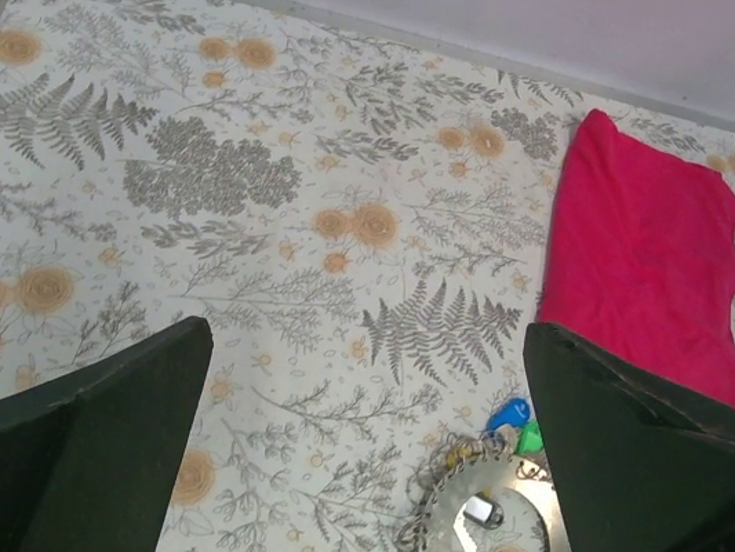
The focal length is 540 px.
**Question:** Can you tell if the spot at [388, 29] is more than 28 centimeters away from the camera?
**Answer:** Yes.

**Question:** I need the actual distance from the spot at [388, 29] to the spot at [304, 173], not the on-screen one. Report lengths in cm.
**Answer:** Approximately 22.2 centimeters.

**Question:** camera to the spot at [421, 296] distance pls
Report lengths in cm.
**Answer:** Approximately 49.2 centimeters.

**Question:** what depth is the spot at [29, 220] at
Report lengths in cm.
**Answer:** Approximately 43.4 centimeters.

**Question:** Which has more distance from the camera: the spot at [254, 33] or the spot at [48, 123]?
**Answer:** The spot at [254, 33].

**Question:** When you look at this photo, can you tell me which of the two, the spot at [17, 345] or the spot at [304, 173], is positioned farther away from the camera that took it?
**Answer:** The spot at [304, 173].

**Question:** Measure the spot at [17, 345] to the spot at [421, 296], straight line. Report lengths in cm.
**Answer:** Approximately 32.4 centimeters.

